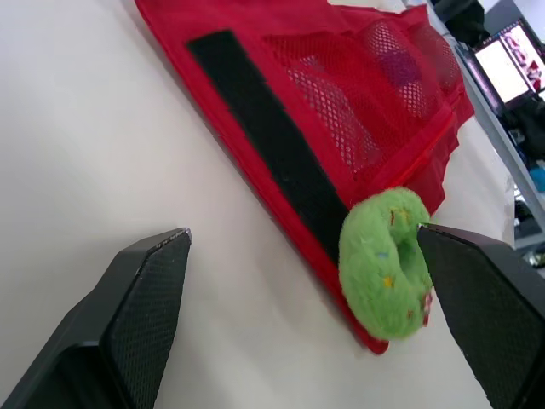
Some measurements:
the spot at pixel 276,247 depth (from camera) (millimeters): 128
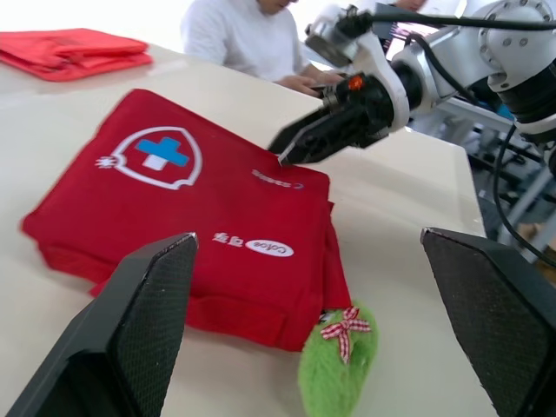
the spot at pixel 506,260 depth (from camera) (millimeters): 71
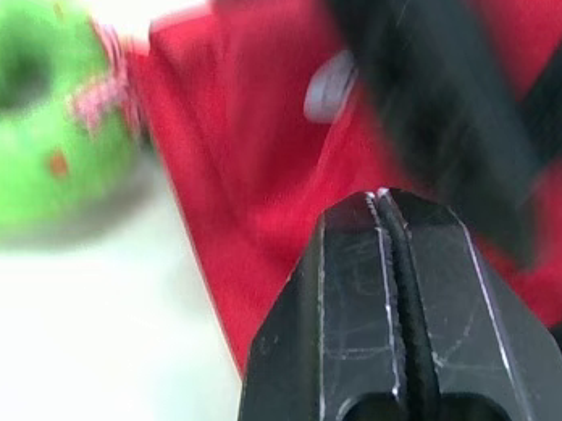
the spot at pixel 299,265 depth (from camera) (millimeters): 74
